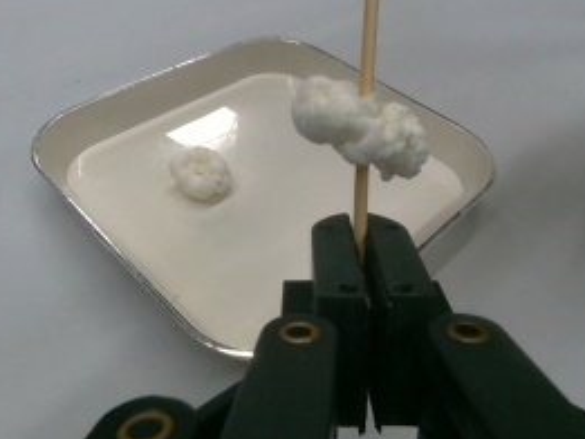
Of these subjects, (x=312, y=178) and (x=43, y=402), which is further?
(x=312, y=178)

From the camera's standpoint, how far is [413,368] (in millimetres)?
75

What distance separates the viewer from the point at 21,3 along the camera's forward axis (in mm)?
317

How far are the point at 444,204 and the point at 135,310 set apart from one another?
0.131 meters

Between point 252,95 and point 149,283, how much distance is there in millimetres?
136

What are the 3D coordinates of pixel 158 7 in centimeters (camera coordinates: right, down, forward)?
(-8.9, -14.0, 32.5)

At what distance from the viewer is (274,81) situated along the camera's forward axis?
0.874 feet

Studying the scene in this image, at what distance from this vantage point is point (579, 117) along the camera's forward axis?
0.864 feet

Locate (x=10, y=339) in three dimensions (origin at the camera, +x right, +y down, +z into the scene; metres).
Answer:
(-0.090, 0.038, 0.157)

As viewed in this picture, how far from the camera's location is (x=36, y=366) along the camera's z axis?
0.151 metres

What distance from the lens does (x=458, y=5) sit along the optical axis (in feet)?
1.174

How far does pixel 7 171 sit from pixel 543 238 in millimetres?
228

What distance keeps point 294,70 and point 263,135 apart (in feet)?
0.186

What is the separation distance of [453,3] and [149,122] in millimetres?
253

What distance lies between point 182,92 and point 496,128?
0.162 metres

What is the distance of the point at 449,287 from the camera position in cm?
18.0

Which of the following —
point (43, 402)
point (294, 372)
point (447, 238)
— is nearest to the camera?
point (294, 372)

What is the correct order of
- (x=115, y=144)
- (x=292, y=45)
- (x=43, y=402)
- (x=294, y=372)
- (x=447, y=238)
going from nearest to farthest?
1. (x=294, y=372)
2. (x=43, y=402)
3. (x=447, y=238)
4. (x=115, y=144)
5. (x=292, y=45)

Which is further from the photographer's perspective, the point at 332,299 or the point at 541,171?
the point at 541,171

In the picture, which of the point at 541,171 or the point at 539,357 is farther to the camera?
the point at 541,171

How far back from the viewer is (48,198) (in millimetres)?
200

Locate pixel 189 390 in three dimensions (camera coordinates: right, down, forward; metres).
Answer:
(-0.031, 0.052, 0.148)

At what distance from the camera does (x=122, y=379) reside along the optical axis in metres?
0.149
